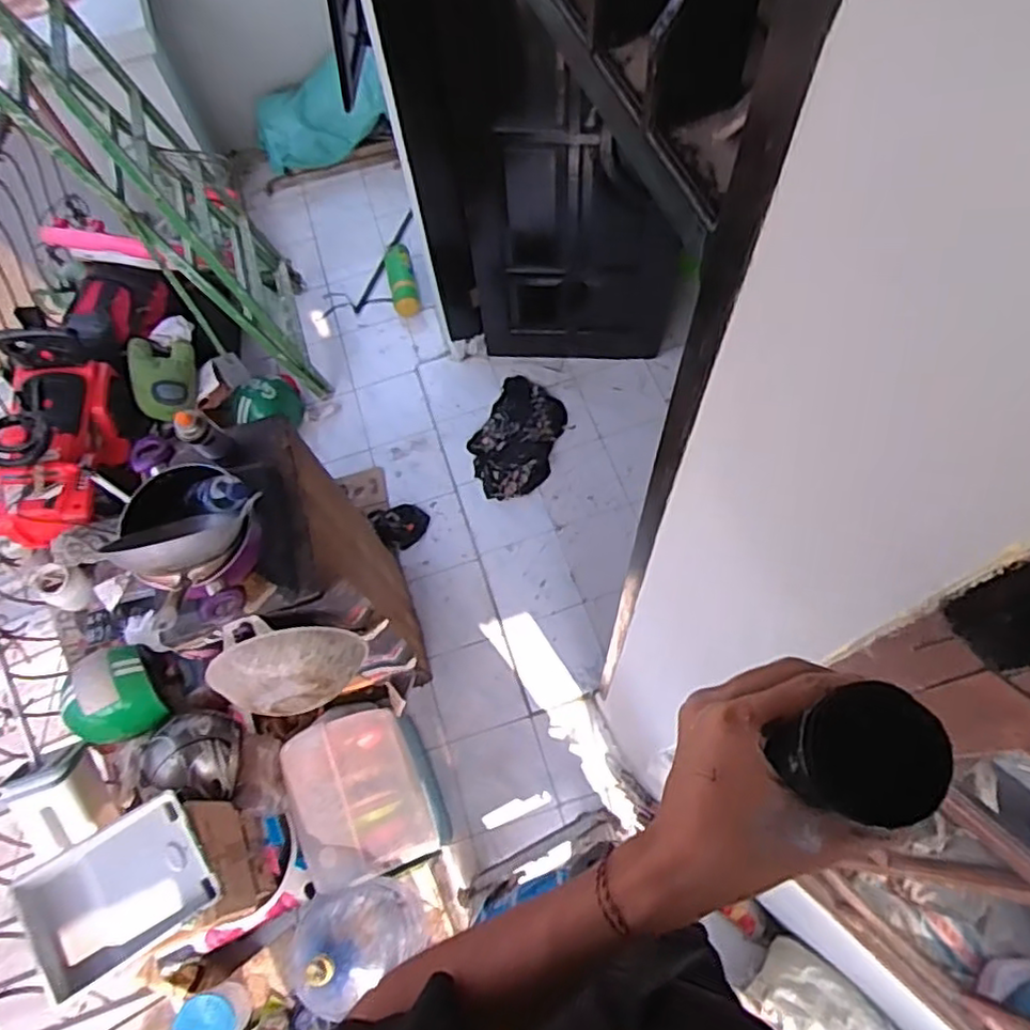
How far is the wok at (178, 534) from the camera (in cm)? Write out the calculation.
Endpoints: (223, 467), (152, 586)
Physical span ≈ 25.5 cm
Apparent span = √((223 − 152)² + (586 − 467)²) = 139 px
Focal length ≈ 700 px
Depth = focal length × physical span ÷ apparent span = 700 × 25.5 ÷ 139 = 128.4 cm
